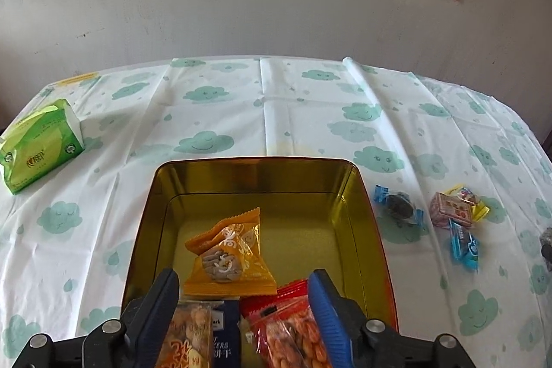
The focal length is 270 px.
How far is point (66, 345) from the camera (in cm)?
6.3
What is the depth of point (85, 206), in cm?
26.5
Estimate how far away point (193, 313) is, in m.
0.164
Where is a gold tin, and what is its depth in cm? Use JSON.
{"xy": [318, 221], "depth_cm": 24.6}
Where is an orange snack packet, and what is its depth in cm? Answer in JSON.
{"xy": [229, 266], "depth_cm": 19.1}
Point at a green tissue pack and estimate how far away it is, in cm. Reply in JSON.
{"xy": [42, 141], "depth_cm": 27.5}
